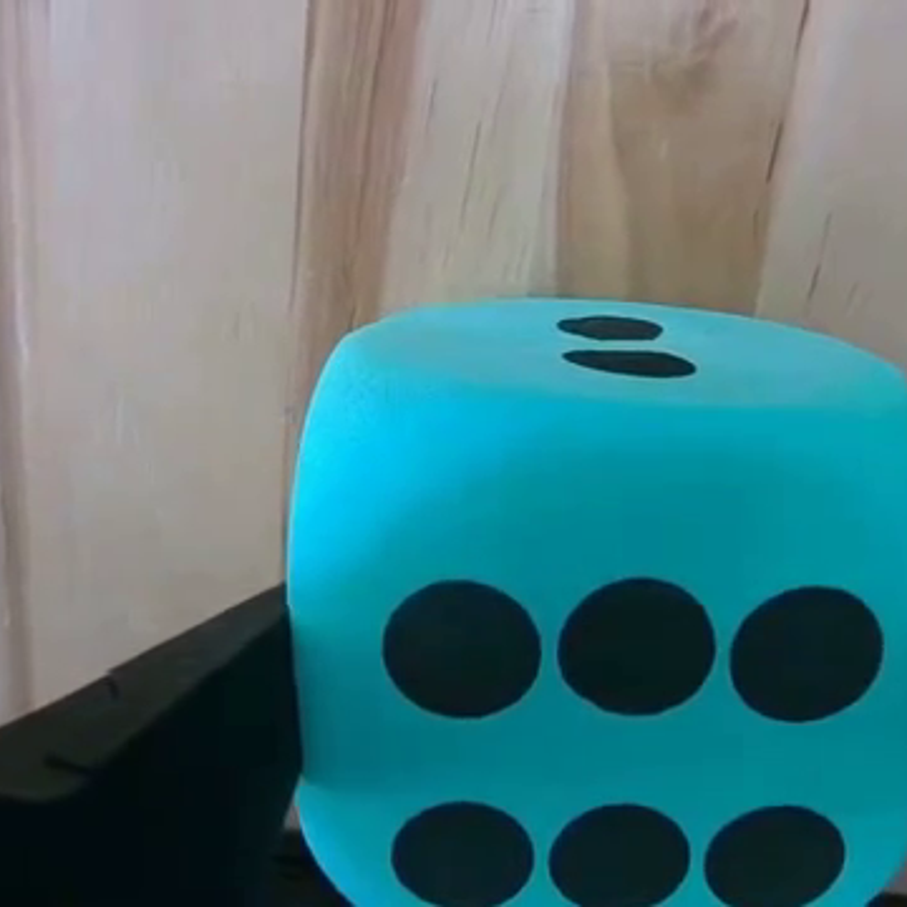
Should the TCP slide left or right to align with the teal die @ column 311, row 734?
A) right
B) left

B

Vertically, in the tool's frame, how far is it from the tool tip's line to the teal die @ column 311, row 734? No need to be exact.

down: 3 millimetres

